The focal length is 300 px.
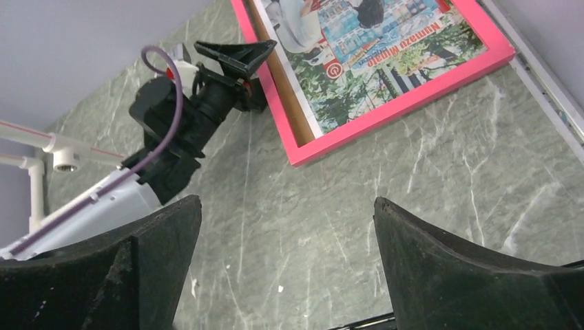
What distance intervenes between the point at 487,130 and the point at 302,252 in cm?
31.3

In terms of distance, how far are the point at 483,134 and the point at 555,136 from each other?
7.5 cm

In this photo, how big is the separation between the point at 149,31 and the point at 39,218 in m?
0.55

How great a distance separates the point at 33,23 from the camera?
0.61 metres

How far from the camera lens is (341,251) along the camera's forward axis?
1.442 ft

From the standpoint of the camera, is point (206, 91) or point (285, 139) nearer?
point (206, 91)

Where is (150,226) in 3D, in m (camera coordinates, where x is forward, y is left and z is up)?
(0.099, 0.049, -0.021)

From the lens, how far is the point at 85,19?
635 mm

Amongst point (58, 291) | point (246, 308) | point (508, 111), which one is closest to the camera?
point (58, 291)

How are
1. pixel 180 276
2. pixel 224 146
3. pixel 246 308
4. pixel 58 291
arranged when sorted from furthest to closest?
1. pixel 224 146
2. pixel 246 308
3. pixel 180 276
4. pixel 58 291

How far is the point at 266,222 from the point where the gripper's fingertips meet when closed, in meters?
0.36

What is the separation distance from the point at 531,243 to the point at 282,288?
1.104 feet

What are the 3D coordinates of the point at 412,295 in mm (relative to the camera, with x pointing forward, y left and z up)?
(96, -37, -42)

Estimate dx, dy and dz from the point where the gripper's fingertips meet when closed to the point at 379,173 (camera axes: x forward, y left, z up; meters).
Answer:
(0.290, -0.127, 0.004)

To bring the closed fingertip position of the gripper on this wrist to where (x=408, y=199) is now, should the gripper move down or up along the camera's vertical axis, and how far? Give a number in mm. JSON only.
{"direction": "down", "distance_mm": 32}

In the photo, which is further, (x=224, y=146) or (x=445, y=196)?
(x=224, y=146)

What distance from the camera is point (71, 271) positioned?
0.06 m

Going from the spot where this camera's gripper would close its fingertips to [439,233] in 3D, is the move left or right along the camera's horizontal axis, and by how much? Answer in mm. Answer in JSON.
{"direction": "right", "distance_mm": 51}

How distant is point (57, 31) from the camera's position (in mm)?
641

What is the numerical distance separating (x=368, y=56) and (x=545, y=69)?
238 millimetres

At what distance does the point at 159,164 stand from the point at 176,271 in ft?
1.05

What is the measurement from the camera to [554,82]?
0.38 metres

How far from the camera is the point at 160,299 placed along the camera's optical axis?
0.343 ft

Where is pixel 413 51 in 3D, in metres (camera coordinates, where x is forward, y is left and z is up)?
(0.455, -0.178, 0.171)

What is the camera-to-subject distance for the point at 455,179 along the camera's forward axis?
39.6 cm

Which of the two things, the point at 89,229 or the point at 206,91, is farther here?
the point at 206,91

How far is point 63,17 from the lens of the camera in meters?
0.62
